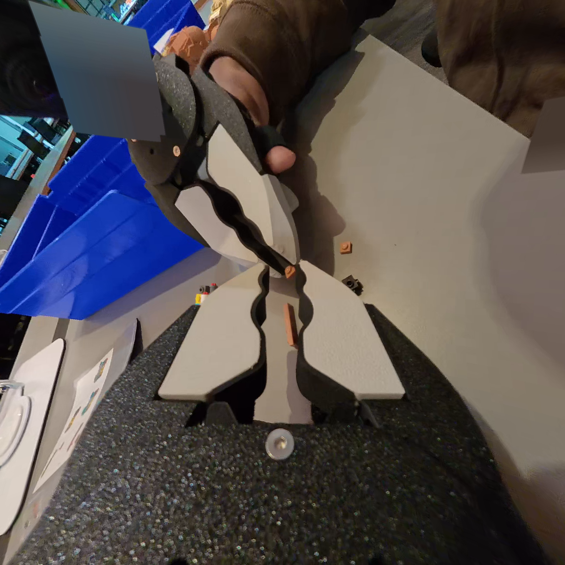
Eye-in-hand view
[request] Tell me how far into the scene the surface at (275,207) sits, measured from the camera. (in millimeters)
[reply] Roughly 140 mm
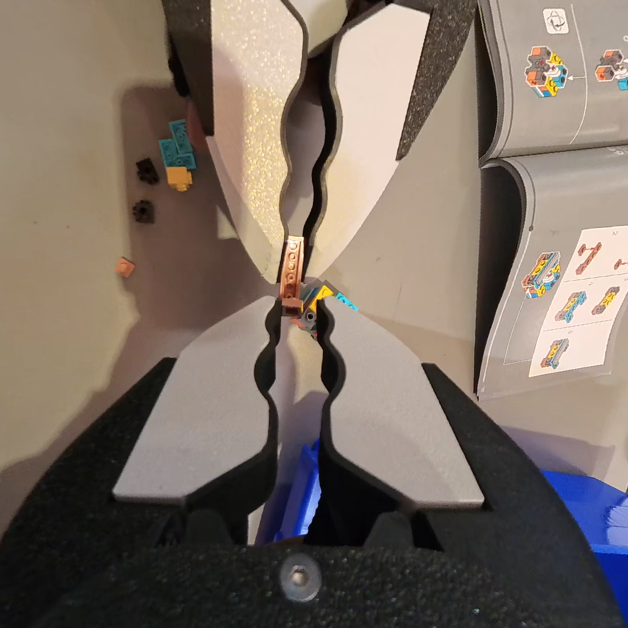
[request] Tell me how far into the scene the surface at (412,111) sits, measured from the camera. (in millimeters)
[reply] Roughly 122 mm
